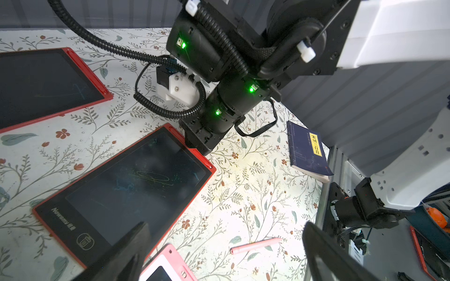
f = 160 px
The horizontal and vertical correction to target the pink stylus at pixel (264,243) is 7.7 centimeters to the right and 21.4 centimeters down.
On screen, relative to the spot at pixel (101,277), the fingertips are higher.
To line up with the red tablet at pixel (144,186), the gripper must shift left.
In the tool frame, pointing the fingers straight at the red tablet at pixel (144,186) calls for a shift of 13.2 centimeters to the left and 9.3 centimeters down.
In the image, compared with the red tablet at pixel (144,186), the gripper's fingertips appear lower.
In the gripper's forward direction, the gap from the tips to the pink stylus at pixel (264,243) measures 12.3 centimeters.
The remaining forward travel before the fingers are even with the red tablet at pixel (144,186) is 13.6 centimeters.
